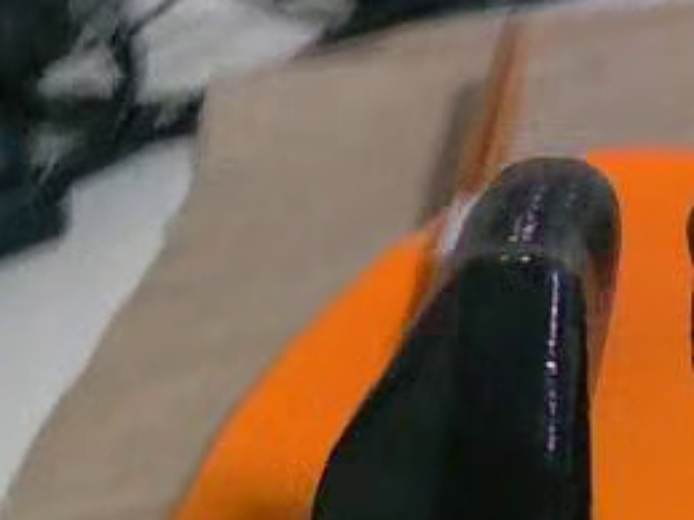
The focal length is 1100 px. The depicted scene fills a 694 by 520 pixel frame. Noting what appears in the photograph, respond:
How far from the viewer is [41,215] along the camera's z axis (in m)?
0.40

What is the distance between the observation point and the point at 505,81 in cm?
36.4

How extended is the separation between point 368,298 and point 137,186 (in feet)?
0.55

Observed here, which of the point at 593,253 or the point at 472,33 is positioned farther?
the point at 472,33

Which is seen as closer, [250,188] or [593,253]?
[593,253]

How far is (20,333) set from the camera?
14.06 inches

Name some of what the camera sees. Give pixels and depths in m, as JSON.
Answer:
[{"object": "chopsticks", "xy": [491, 105], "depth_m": 0.361}]

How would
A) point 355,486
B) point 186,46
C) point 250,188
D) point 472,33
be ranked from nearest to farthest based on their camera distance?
point 355,486 → point 250,188 → point 472,33 → point 186,46

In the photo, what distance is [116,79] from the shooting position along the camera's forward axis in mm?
446

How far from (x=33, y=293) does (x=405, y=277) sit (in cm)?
14.4

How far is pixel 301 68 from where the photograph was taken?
453mm

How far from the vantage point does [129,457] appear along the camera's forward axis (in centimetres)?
28.1

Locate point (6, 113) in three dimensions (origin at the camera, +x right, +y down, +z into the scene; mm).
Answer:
(-125, -56, 431)

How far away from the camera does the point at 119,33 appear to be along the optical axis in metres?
0.45

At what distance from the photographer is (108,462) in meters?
0.28

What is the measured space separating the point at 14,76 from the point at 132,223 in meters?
0.12

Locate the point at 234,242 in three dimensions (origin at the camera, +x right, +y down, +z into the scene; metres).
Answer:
(-0.035, -0.006, 0.360)

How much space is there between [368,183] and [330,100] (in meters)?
0.07
